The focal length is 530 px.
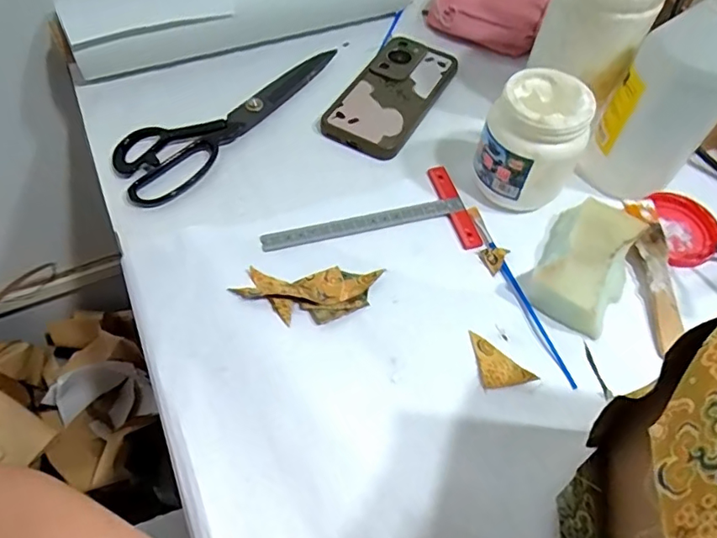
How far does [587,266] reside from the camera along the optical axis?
0.388 meters

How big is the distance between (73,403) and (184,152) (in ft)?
1.463

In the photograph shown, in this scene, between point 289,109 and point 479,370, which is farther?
point 289,109

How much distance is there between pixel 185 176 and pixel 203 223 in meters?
0.062

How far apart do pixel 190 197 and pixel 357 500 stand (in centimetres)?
27.7

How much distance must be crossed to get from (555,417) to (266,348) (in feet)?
0.642

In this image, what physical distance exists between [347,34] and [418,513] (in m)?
0.491

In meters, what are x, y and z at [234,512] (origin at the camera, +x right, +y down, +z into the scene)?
(-0.073, 0.144, 0.313)

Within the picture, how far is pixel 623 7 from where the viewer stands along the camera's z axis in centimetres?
40.7

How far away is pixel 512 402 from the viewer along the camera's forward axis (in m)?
0.354

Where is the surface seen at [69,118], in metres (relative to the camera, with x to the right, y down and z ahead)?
(-0.303, -0.157, 0.555)

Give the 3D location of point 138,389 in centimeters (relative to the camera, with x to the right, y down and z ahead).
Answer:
(-33.3, 18.2, 80.0)

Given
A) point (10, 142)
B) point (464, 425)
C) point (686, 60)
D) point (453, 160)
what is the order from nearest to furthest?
point (464, 425) < point (686, 60) < point (453, 160) < point (10, 142)

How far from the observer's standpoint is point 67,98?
529mm

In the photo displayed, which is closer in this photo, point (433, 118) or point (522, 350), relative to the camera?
point (522, 350)

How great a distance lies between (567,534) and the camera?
0.984 ft

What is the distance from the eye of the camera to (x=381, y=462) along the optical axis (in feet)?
1.051

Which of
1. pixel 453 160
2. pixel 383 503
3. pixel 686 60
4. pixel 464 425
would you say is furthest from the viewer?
pixel 453 160

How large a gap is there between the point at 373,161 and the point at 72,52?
0.948 feet

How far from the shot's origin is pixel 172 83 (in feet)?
1.799

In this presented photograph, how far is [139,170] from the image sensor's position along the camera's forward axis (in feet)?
1.473

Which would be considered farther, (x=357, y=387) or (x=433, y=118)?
(x=433, y=118)

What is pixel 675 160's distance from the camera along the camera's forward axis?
0.426 m
